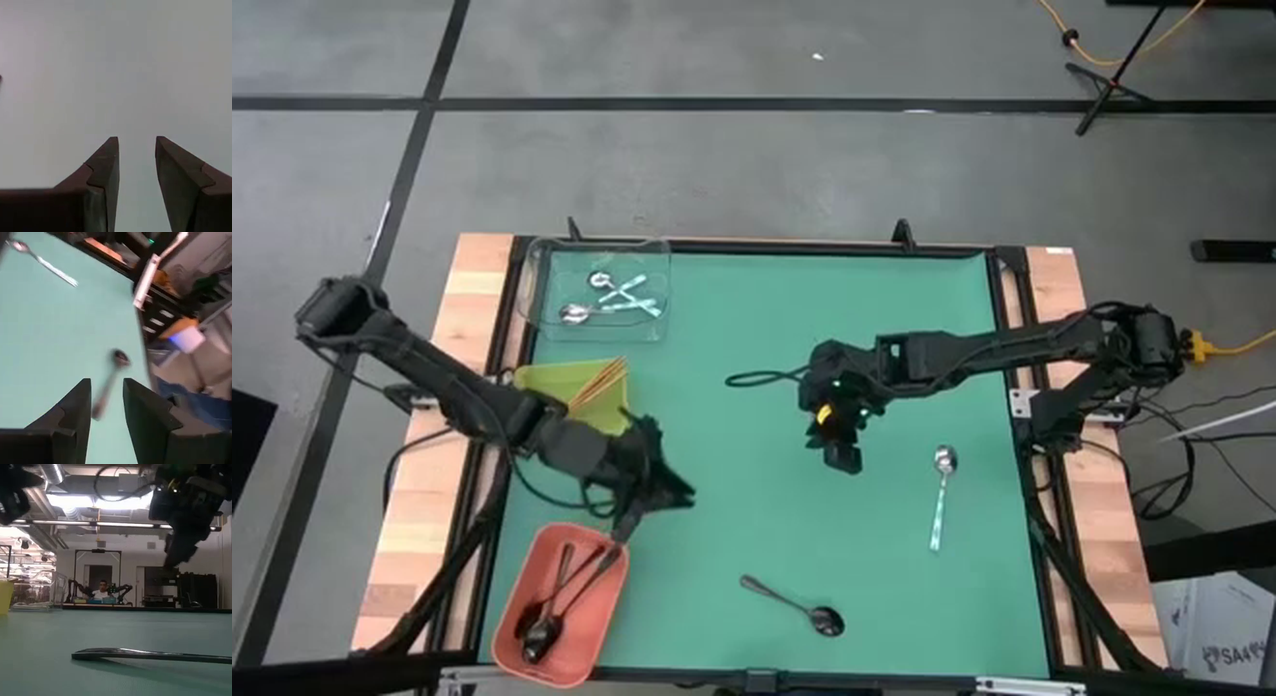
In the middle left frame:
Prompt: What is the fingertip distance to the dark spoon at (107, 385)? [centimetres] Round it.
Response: Around 25 cm, I'd say.

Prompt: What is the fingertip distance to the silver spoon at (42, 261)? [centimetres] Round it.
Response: Around 43 cm, I'd say.

